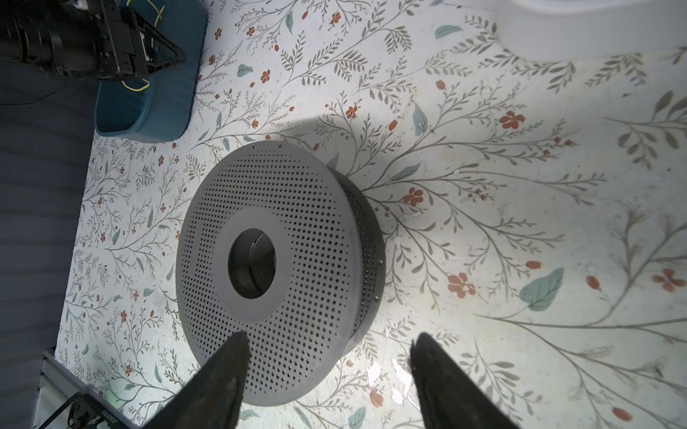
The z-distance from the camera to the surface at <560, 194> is 16.8 cm.
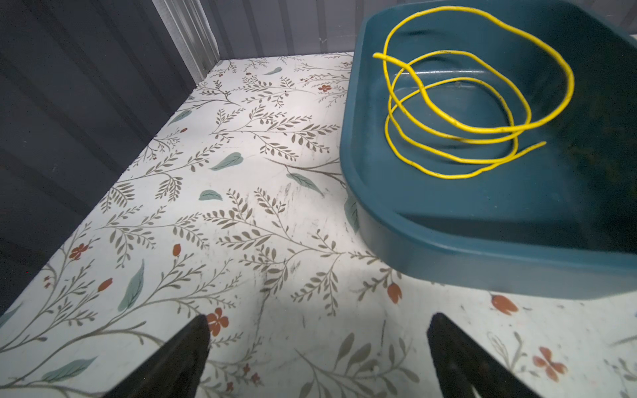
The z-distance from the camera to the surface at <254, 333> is 12.8 cm.
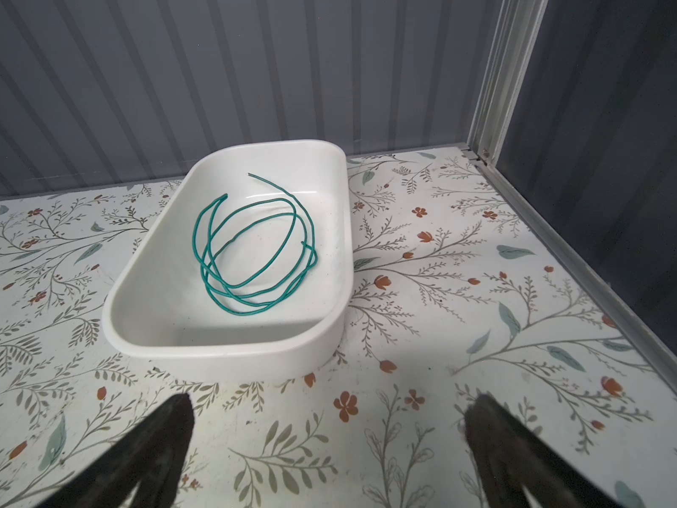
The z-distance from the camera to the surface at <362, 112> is 42.6 cm.
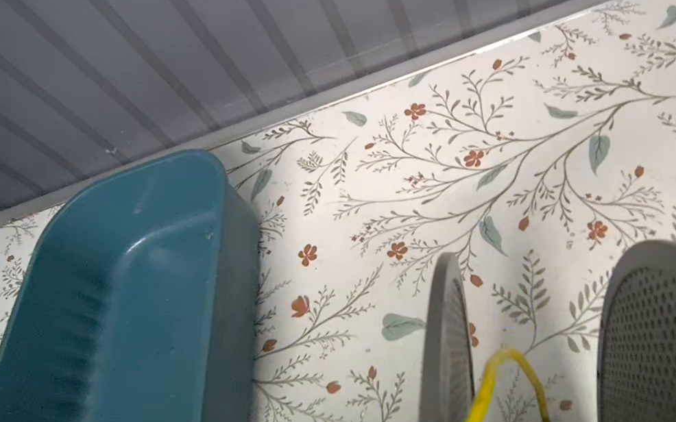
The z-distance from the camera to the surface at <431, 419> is 8.1 cm.
